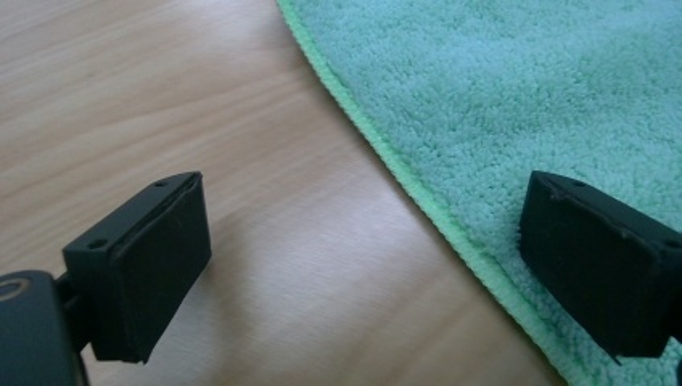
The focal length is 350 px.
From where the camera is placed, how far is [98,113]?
0.409ft

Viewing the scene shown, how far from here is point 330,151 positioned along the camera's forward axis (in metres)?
0.115

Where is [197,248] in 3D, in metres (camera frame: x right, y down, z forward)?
(-0.035, 0.013, 0.085)

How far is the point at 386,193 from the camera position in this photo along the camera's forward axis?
0.356 ft

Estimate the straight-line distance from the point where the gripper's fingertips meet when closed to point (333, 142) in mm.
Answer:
17

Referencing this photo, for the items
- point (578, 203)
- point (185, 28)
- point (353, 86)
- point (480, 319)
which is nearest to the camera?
point (578, 203)

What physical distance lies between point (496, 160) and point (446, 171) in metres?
0.015

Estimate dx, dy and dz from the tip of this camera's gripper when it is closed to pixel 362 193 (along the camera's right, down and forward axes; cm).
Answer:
(0.2, 0.5, 0.1)

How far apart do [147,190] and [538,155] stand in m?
0.104

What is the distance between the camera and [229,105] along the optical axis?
125 millimetres

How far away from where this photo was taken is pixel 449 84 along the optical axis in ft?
0.361

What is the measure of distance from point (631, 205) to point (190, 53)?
0.154 meters

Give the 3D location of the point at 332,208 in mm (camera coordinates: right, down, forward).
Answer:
(-3, 5, 107)

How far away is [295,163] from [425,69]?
0.052 m

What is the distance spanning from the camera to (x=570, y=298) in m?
0.075

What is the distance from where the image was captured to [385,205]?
0.352 ft

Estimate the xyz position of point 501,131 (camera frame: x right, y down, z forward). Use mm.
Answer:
(48, -19, 104)

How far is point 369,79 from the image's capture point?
11.4 cm

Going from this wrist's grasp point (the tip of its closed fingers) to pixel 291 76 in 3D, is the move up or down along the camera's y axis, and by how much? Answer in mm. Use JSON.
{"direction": "up", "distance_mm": 39}

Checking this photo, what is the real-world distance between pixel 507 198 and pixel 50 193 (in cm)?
14.0

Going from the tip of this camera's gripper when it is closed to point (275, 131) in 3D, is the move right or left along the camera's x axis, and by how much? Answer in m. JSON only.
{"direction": "left", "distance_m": 0.027}

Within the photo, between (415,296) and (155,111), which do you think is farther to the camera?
(155,111)

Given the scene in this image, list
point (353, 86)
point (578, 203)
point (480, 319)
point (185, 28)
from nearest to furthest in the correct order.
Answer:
point (578, 203)
point (480, 319)
point (353, 86)
point (185, 28)

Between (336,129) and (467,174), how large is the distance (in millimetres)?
44

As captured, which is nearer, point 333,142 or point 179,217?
point 179,217

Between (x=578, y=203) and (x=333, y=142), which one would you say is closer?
(x=578, y=203)

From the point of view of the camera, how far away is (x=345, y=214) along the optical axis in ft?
0.348
